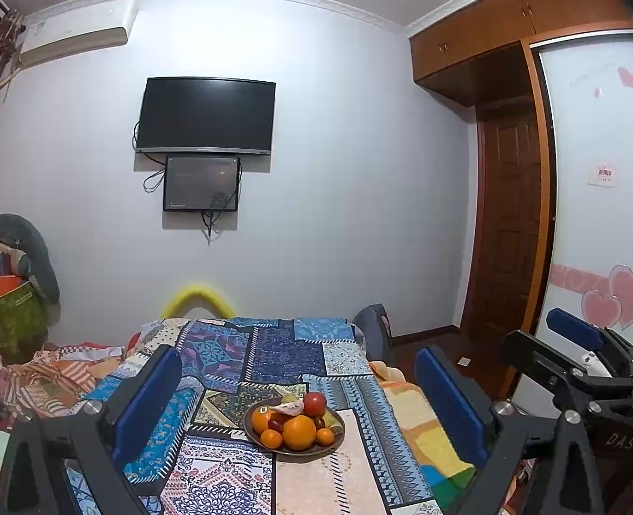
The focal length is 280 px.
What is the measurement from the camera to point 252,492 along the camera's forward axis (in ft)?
1.010

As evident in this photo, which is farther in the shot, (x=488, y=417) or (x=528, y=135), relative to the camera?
(x=528, y=135)

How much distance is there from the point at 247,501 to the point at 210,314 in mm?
1307

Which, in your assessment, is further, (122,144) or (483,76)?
(483,76)

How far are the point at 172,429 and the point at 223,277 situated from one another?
3.825ft

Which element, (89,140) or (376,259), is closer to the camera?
(89,140)

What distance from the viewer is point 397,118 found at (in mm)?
1761

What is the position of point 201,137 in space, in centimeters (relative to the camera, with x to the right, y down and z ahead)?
(-57.9, -61.7, 127.6)

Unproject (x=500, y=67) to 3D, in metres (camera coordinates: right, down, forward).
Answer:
(1.183, -1.201, 1.203)

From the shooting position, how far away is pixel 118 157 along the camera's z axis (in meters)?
1.181

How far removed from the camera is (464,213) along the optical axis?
2.152 meters

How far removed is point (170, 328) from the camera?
71.7cm

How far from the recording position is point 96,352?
28.79 inches

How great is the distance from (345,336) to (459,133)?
207.5 centimetres

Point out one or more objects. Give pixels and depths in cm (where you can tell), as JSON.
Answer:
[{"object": "dark television", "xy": [206, 116], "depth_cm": 126.5}, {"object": "large orange", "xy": [299, 433], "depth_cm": 40.5}, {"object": "red apple", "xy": [315, 403], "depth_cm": 47.4}, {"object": "smaller screen", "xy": [201, 183], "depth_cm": 131.5}, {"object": "air conditioner", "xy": [78, 31]}, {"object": "dark round plate", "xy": [331, 446], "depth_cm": 41.0}]

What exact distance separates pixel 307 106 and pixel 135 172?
105.2 cm

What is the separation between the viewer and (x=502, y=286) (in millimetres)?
1851

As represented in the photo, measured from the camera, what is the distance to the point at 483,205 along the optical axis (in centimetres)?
202.0
